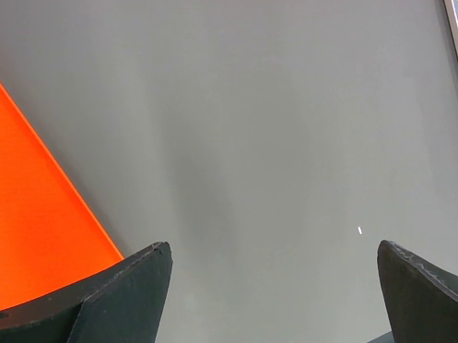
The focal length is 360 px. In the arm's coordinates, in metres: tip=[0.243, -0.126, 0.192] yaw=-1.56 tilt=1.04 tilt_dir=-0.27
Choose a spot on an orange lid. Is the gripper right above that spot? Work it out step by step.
Orange lid: at (40, 241)
Where the gripper would land: (189, 247)
Error right in the picture ≈ -0.111 m
Error up in the picture ≈ 0.005 m
Picture right, in the arm's axes = (cos(yaw), sin(yaw)) = (cos(-1.56), sin(-1.56)) = (0.011, -1.000)
Picture up, in the arm's axes = (-sin(yaw), cos(yaw)) = (1.000, 0.011)
Move = error right × picture right + error up × picture up = -0.111 × (0.011, -1.000) + 0.005 × (1.000, 0.011) = (0.004, 0.111) m
Goal = tip + move = (0.243, -0.126) + (0.004, 0.111) = (0.247, -0.015) m
Distance to move = √(0.004² + 0.111²) = 0.111 m
Lined up (within 0.02 m)? 0.111 ≥ 0.02, so no
